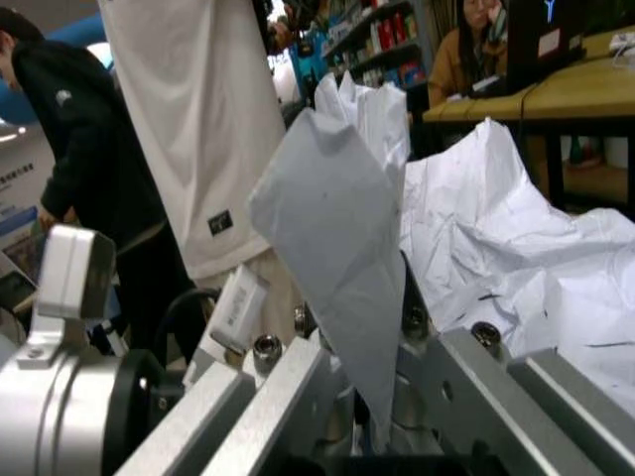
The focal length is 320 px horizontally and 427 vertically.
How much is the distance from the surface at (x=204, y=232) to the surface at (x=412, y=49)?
Approximately 217 centimeters.
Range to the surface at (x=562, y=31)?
Approximately 120 centimeters.
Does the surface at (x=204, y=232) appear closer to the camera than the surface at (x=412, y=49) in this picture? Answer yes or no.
Yes.
